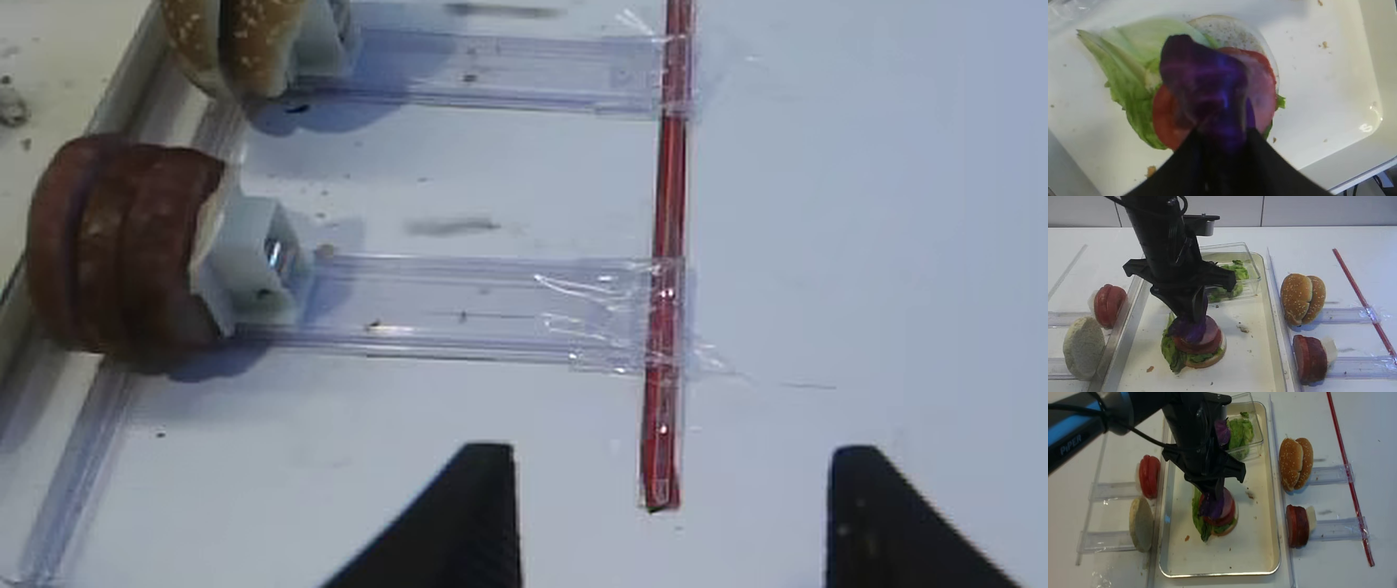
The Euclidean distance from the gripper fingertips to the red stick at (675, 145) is twenty-six centimetres.
